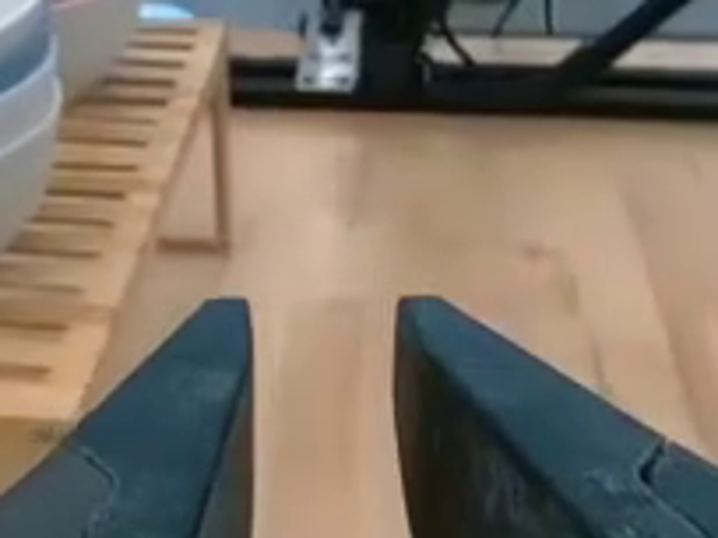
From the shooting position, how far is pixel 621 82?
1.021 metres

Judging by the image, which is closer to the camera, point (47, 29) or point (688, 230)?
point (47, 29)

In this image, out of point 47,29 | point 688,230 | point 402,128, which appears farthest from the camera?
point 402,128

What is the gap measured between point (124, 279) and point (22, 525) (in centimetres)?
43.1

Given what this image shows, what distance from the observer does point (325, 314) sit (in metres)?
0.753

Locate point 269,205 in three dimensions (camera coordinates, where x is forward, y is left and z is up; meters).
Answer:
(0.860, 0.070, 0.049)

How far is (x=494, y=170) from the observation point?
920 mm

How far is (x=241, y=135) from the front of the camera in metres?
0.951

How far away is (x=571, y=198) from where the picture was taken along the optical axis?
34.91 inches

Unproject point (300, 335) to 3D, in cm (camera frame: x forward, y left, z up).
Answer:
(73.0, 3.9, -4.1)

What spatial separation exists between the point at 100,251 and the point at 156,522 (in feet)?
1.478

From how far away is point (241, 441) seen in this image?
8.9 centimetres

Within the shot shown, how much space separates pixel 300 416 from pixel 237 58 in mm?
461

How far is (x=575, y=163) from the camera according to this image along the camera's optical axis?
935 mm

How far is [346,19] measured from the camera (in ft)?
3.615

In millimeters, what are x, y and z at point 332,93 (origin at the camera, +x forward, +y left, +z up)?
(999, 25, 156)

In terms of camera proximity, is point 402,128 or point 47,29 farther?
point 402,128

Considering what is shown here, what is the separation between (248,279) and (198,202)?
11.0cm

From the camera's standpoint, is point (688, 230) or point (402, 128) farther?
point (402, 128)

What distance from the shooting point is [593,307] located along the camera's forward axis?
770 millimetres

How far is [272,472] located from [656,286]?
12.18 inches

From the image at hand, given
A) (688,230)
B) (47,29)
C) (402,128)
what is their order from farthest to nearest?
(402,128)
(688,230)
(47,29)

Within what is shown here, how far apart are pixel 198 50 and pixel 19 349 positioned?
11.96 inches
